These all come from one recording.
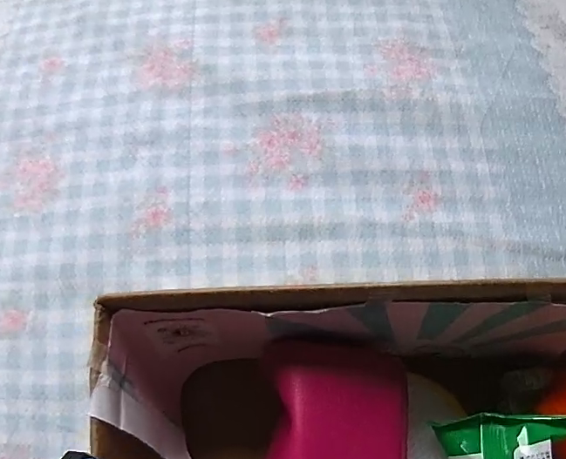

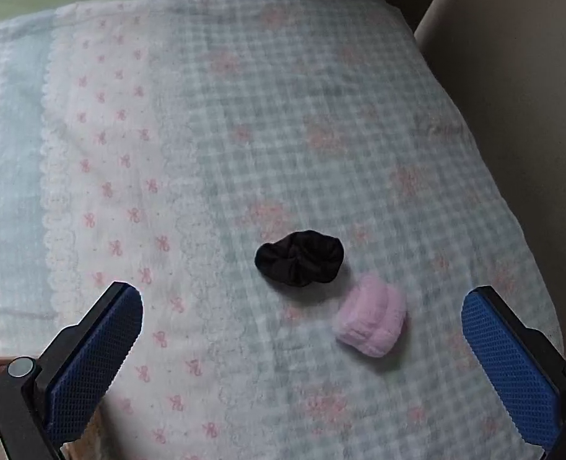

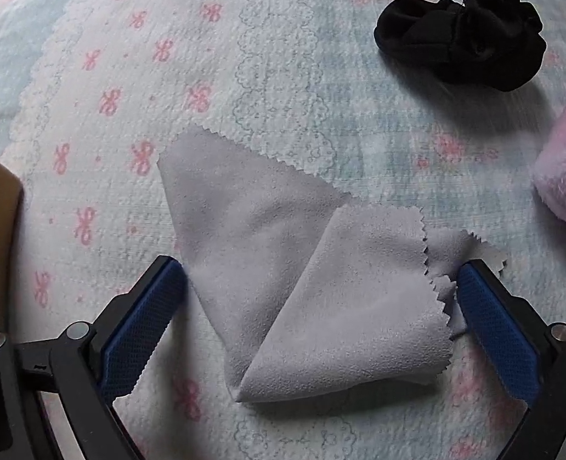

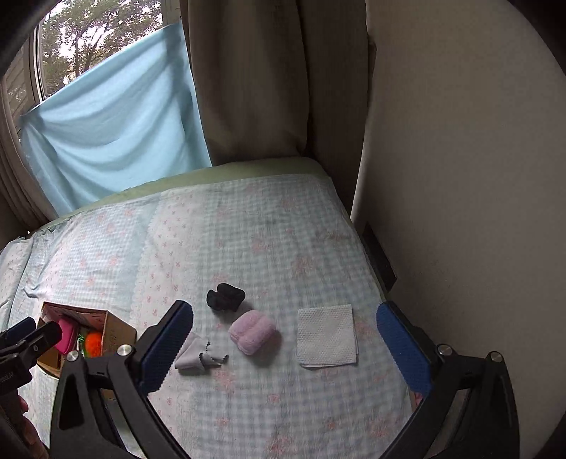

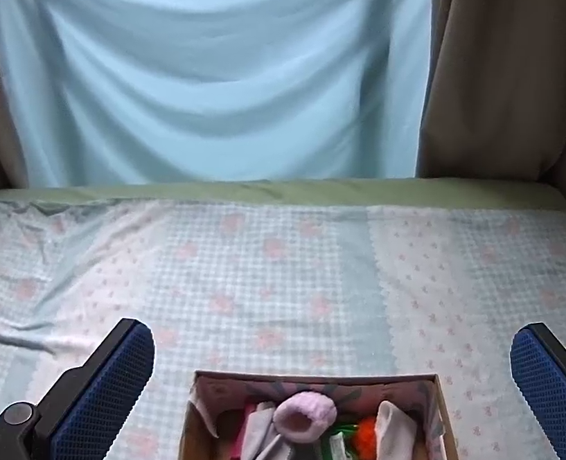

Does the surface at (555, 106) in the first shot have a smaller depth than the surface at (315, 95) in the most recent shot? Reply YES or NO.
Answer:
YES
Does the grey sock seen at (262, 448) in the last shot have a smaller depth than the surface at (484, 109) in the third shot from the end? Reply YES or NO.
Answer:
NO
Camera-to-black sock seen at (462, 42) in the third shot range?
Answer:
99 millimetres
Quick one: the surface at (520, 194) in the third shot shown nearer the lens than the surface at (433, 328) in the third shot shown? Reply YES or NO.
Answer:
NO
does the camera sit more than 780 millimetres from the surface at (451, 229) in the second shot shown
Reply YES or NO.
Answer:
NO
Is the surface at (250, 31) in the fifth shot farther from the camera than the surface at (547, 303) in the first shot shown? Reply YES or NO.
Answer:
YES
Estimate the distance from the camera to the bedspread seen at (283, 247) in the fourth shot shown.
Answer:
472 millimetres
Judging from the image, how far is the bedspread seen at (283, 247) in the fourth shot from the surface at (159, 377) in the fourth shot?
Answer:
412 millimetres
